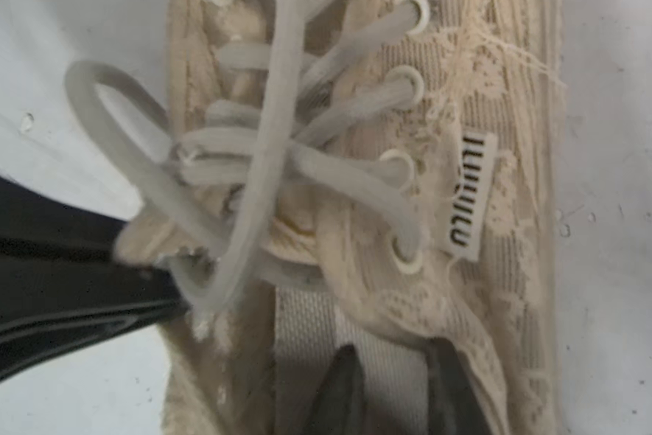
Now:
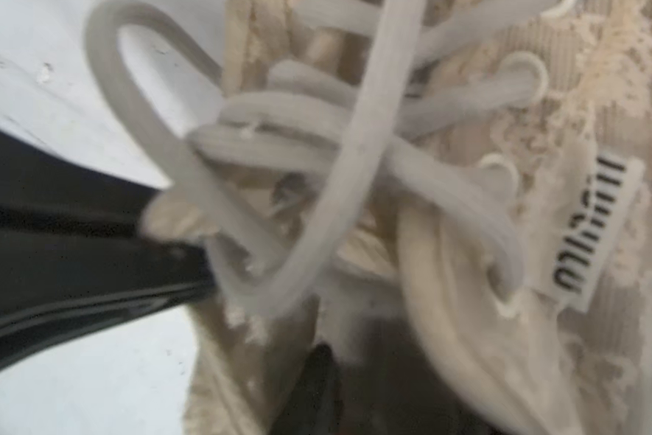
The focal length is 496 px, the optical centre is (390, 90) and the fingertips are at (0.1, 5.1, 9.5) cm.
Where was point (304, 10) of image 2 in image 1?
[226, 59]
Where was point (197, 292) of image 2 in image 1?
[165, 311]
